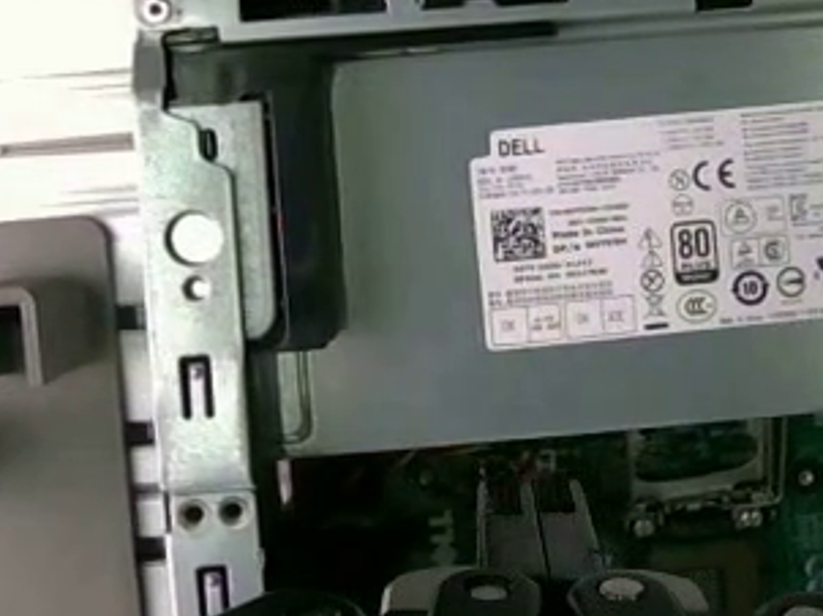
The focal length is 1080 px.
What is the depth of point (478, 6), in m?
0.200
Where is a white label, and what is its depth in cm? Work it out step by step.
Pixel: (652, 224)
Edge pixels: (662, 114), (683, 332)
Size in pixels = sqrt((683 - 662)^2 + (332 - 114)^2) = 219 px
Actual size: about 4.3 cm
Depth = focal length * actual size / size in pixels = 1080 * 4.3 / 219 = 21.2 cm
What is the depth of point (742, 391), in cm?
21.3
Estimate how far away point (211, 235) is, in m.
0.196
